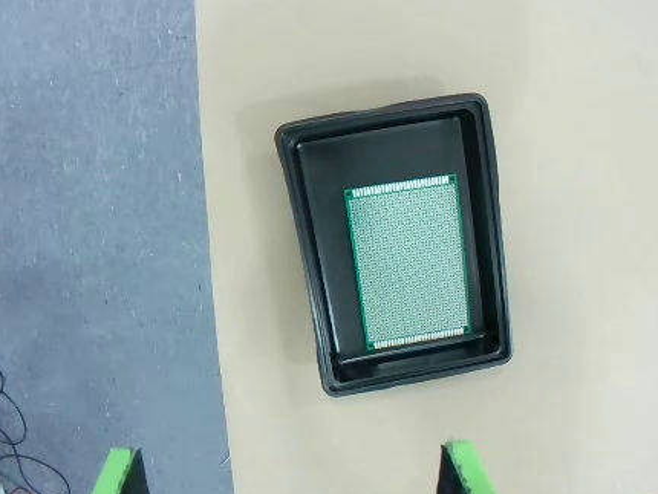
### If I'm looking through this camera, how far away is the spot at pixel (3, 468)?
140 centimeters

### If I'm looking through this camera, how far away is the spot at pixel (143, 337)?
133 centimeters

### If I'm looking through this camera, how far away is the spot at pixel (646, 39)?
36 centimeters

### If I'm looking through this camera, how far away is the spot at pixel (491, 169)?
35 centimeters

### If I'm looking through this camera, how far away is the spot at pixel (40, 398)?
136 centimeters

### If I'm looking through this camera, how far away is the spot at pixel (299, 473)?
43 centimeters

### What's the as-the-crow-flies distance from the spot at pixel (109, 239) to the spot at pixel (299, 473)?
101 centimeters

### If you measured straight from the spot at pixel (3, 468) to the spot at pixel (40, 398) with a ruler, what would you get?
33 centimeters

